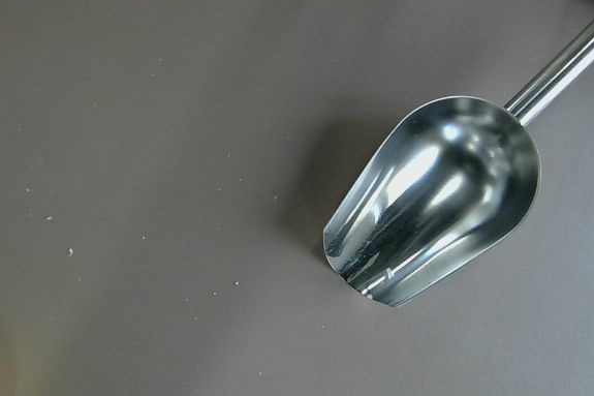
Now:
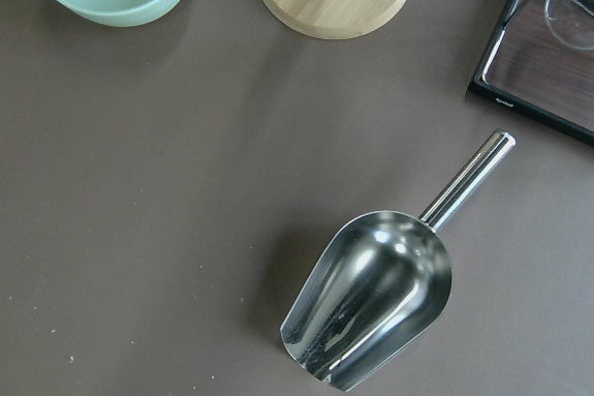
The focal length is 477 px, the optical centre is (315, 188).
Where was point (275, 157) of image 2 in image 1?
[323, 32]
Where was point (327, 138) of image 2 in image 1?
[388, 13]
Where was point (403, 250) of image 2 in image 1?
[474, 150]
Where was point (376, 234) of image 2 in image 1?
[445, 128]
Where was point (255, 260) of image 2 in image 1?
[293, 152]
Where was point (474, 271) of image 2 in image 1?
[550, 184]
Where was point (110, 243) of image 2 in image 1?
[119, 120]
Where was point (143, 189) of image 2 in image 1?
[161, 58]
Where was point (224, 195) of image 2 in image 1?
[260, 73]
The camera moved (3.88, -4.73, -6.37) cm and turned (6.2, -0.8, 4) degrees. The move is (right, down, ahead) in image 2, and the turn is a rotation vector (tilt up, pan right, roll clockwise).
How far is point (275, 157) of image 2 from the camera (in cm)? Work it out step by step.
Match in image 1: (323, 32)
Lens distortion: small
With the camera's turn undone = (323, 32) rotated by (-6.2, 0.8, -4) degrees = (321, 87)
Parallax in y = 87 − 157 = -70 px
Pixels from centre = 87 − 188 = -101 px
Depth = (focal length × move down − pixels from centre × move ahead) / parallax = (477 × (-4.73) − (-101) × (-6.37)) / (-70) = (-2256.21 − 643.37) / (-70) = -2899.58 / (-70) = 41.4 cm
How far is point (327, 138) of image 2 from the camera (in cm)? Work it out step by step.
Match in image 1: (388, 13)
Lens distortion: small
With the camera's turn undone = (388, 13) rotated by (-6.2, 0.8, -4) degrees = (382, 65)
Parallax in y = 65 − 138 = -73 px
Pixels from centre = 65 − 188 = -123 px
Depth = (focal length × move down − pixels from centre × move ahead) / parallax = (477 × (-4.73) − (-123) × (-6.37)) / (-73) = (-2256.21 − 783.51) / (-73) = -3039.72 / (-73) = 41.6 cm
